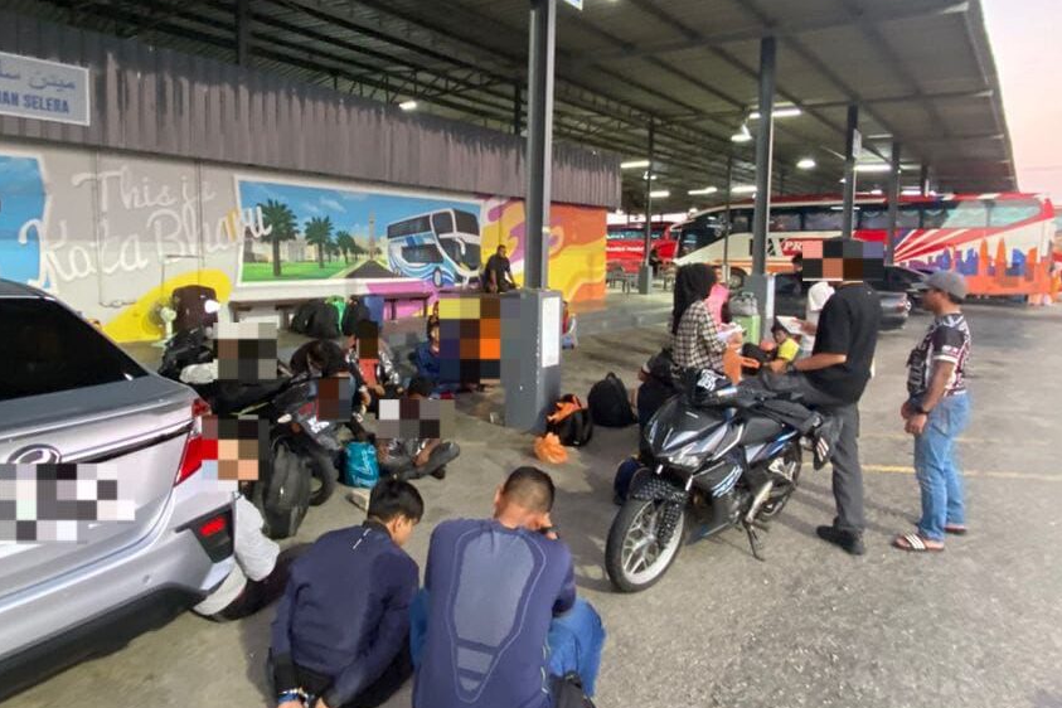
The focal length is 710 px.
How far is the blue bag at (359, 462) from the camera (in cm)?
532.0
